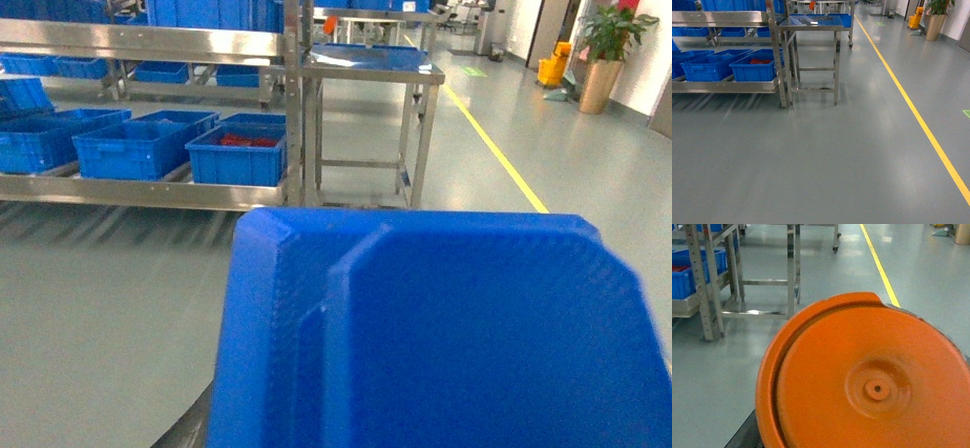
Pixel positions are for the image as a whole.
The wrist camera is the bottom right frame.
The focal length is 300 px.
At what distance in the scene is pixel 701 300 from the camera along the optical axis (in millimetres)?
1745

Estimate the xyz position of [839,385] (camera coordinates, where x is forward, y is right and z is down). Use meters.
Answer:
(0.067, 0.004, 0.011)

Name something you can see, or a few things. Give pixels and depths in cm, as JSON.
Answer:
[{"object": "round orange cap", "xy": [876, 397], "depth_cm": 6.7}]

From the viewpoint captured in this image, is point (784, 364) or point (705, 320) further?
point (705, 320)

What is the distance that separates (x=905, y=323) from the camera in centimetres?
6.8

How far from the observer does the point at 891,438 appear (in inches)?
2.64

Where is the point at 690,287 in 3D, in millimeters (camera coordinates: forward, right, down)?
(1691, -759, -282)

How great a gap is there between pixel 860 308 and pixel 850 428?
1.06 inches

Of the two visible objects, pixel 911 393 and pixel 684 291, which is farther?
pixel 684 291

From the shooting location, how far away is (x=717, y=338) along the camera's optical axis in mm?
1985

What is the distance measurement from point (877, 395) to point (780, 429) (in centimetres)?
2.3

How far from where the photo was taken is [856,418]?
0.07 m

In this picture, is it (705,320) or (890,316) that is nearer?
(890,316)

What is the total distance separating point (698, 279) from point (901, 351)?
179.4 centimetres

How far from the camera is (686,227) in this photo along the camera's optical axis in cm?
151.0

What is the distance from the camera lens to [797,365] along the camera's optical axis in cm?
6.7

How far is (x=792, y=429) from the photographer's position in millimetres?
66
